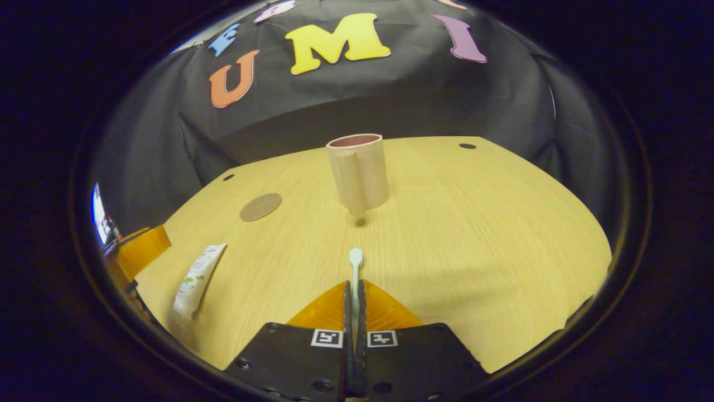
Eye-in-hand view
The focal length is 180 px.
hey which is further back, the upright cup at pixel x=359, y=171 or the surface at x=473, y=192 -> surface at x=473, y=192
The upright cup at pixel x=359, y=171 to the toothbrush at pixel x=356, y=268, how far? [cm] Just the number. -> 12.1
More than 20 cm between the camera and the toothbrush at pixel x=356, y=268? Answer yes or no. -> no
Identify whichever of the surface at x=260, y=136 and the surface at x=470, y=124 lies farther from the camera. -> surface at x=260, y=136
Which has the lower depth value, the surface at x=369, y=200 or the surface at x=254, y=283? -> surface at x=254, y=283
camera to the surface at x=348, y=223 distance pls
[cm] Just the number. -> 24.0
Measure the straight-line distance from the surface at x=348, y=223 to the surface at x=254, y=283. [cm] Just the number. -> 15.4
Quick one: depth of the surface at x=430, y=319? [cm] Just the number. -> 11.2
